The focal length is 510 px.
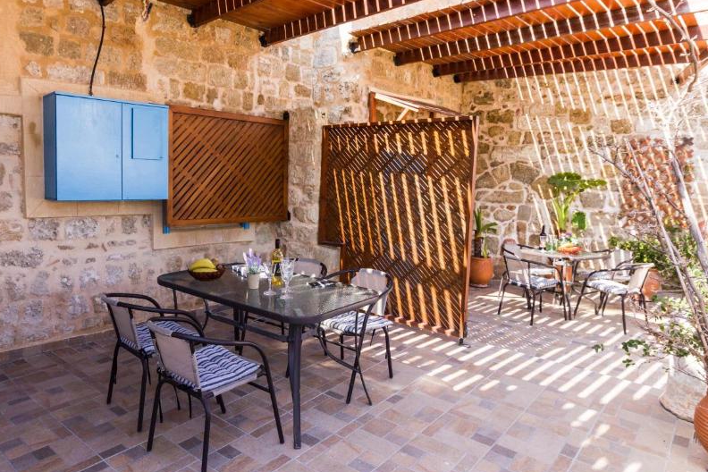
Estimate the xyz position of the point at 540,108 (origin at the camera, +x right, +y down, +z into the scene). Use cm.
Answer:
(284, -194, 811)

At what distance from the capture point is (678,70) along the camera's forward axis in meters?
7.18

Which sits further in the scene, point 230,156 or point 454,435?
point 230,156

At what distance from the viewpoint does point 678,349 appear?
104 inches

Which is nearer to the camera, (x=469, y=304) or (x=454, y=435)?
(x=454, y=435)

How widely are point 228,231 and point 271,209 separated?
60 centimetres

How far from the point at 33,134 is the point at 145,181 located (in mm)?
961

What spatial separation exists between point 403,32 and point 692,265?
376 centimetres

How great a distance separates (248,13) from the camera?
533 cm

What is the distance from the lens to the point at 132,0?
4809 mm

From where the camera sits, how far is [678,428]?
3.48 m

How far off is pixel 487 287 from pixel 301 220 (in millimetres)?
3242

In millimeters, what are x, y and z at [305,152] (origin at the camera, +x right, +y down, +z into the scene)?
(-590, -995, 6190)

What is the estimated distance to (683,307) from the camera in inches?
121

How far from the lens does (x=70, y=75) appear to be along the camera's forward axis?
14.5ft

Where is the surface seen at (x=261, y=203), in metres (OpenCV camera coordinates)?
(-1.10, -0.38, 6.06)

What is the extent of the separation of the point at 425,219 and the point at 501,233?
353 centimetres

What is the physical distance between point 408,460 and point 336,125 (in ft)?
13.3

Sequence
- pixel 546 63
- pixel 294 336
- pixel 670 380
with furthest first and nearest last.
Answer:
1. pixel 546 63
2. pixel 670 380
3. pixel 294 336

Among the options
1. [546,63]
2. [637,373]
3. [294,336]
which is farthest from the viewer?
[546,63]

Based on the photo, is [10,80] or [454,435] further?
[10,80]

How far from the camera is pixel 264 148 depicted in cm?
603

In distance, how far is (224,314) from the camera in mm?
5672
